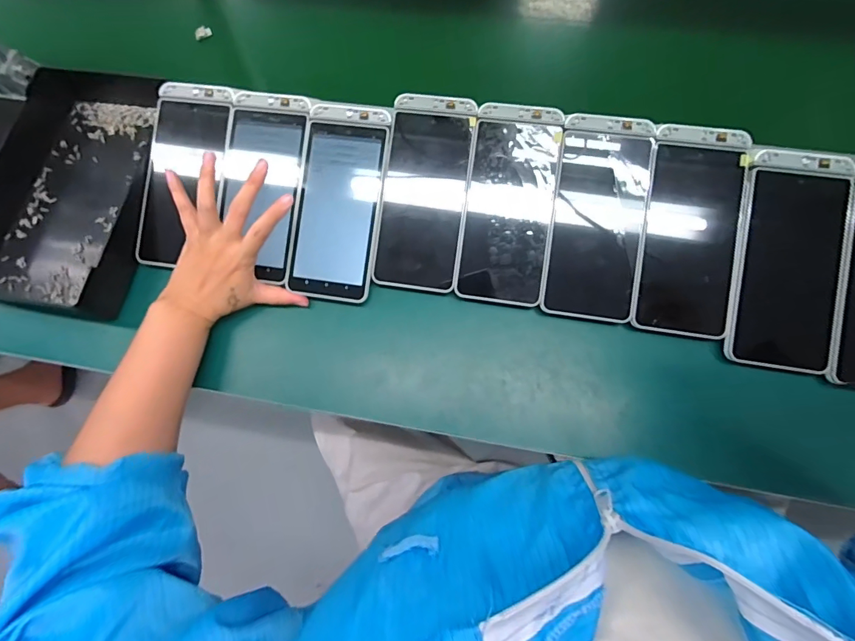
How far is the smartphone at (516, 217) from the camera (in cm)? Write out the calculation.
Edge pixels: (521, 105), (496, 303)
Real size across the view ≈ 18.8 cm
Apparent size = sqrt((521 - 496)^2 + (303 - 105)^2) = 200 px
Focal length ≈ 430 px
Distance from the camera = focal length * real size / apparent size = 430 * 18.8 / 200 = 40.4 cm
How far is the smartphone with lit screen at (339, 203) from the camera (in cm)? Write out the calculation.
Edge pixels: (353, 104), (326, 299)
Real size across the view ≈ 19.0 cm
Apparent size = sqrt((353 - 326)^2 + (299 - 104)^2) = 197 px
Distance from the camera = focal length * real size / apparent size = 430 * 19.0 / 197 = 41.5 cm
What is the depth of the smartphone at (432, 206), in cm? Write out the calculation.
Edge pixels: (437, 95), (412, 289)
Real size across the view ≈ 18.9 cm
Apparent size = sqrt((437 - 412)^2 + (289 - 95)^2) = 196 px
Distance from the camera = focal length * real size / apparent size = 430 * 18.9 / 196 = 41.5 cm
